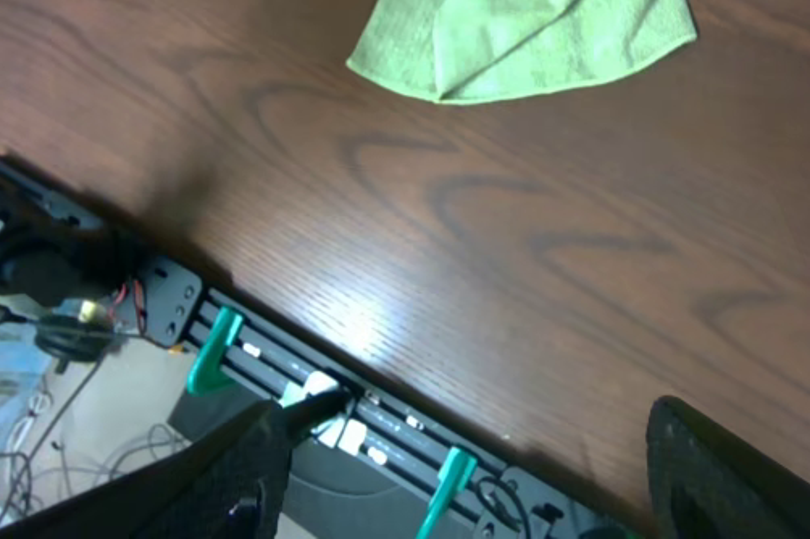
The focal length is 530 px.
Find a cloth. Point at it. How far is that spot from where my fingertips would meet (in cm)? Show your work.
Where the fingertips would meet: pixel (458, 438), depth ≈ 9.5 cm
Cloth: pixel (491, 29), depth ≈ 44.0 cm
Ahead = object depth − fingertip depth = 44.0 − 9.5 = 34.5 cm
Right of the fingertips ≈ 2.7 cm
Down from the fingertips ≈ -21.7 cm
Total distance = √(ahead² + right² + down²) = √(34.5² + 2.7² + (-21.7)²) = 40.8 cm
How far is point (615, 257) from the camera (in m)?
0.420
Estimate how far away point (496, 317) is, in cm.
43.5
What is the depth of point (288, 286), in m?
0.477
